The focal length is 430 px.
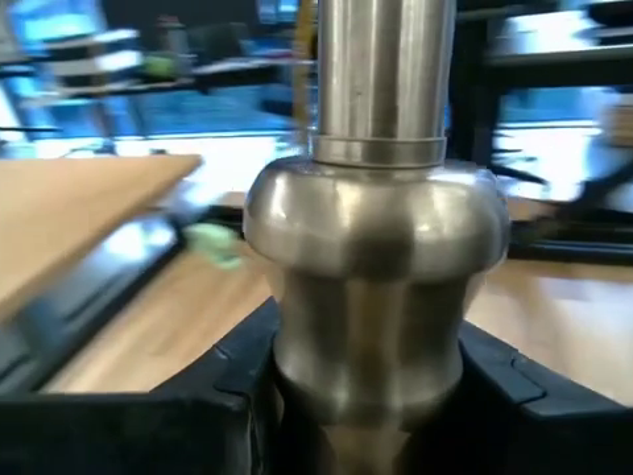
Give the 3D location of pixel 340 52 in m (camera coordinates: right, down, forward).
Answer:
(0.003, -0.027, 0.061)

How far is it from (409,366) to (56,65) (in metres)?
2.711

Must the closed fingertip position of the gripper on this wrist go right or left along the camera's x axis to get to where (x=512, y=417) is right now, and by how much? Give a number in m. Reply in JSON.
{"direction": "right", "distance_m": 0.020}

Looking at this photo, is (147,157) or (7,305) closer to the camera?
(7,305)

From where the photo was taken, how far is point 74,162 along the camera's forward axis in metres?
1.038

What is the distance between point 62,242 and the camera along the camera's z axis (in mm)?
648

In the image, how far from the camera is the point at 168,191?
0.847 m

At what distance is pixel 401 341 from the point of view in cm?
6.5

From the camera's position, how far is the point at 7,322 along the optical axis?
0.534m

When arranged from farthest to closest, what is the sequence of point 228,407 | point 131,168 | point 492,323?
point 131,168 > point 492,323 > point 228,407

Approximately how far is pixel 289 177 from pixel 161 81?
2.541 meters

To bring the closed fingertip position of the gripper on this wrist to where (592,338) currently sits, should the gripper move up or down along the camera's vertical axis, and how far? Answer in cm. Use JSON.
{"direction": "down", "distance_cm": 9.1}

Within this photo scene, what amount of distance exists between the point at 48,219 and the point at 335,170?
2.687 feet

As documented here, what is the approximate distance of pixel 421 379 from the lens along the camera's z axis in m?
0.068

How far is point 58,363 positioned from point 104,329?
7.5cm

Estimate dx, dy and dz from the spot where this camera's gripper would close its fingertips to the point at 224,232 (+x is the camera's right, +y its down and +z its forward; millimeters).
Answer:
(-151, -27, 560)

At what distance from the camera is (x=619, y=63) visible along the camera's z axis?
0.741 m

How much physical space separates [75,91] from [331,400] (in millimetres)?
2670

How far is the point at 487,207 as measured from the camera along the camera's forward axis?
6.4cm

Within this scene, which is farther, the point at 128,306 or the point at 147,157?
the point at 147,157

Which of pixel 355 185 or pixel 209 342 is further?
pixel 209 342

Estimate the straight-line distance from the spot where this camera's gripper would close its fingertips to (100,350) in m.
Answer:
0.518

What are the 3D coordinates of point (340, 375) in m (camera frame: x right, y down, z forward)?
(0.004, 0.022, 0.067)

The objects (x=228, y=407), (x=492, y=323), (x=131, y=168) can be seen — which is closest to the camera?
(x=228, y=407)

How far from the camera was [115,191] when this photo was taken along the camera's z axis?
818 millimetres

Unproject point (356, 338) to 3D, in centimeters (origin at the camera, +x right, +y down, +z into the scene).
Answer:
(0.6, 1.5, 6.5)

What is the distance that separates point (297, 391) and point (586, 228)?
67.0 centimetres
